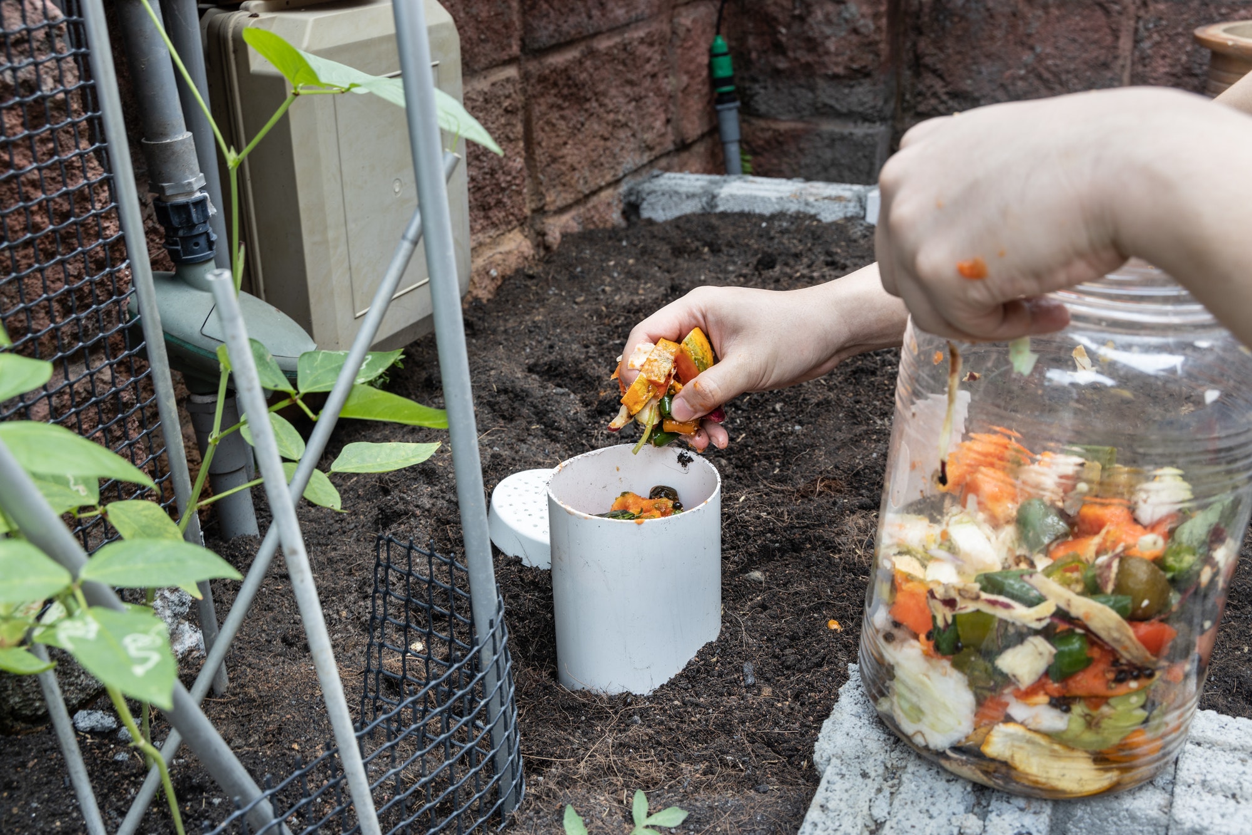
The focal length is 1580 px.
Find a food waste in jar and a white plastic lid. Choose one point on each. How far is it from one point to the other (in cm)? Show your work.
Food waste in jar: at (1046, 613), depth ≈ 84.9 cm
White plastic lid: at (522, 517), depth ≈ 120.1 cm
Difference across the image ≈ 30.6 cm
Depth difference = 120.1 - 84.9 = 35.2 cm
Total distance = √(difference across the image² + depth difference²) = √(30.6² + 35.2²) = 46.6 cm
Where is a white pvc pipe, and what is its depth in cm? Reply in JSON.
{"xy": [633, 569], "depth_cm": 100.6}
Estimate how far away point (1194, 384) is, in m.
0.909
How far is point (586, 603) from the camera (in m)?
1.028
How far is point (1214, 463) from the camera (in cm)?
88.0
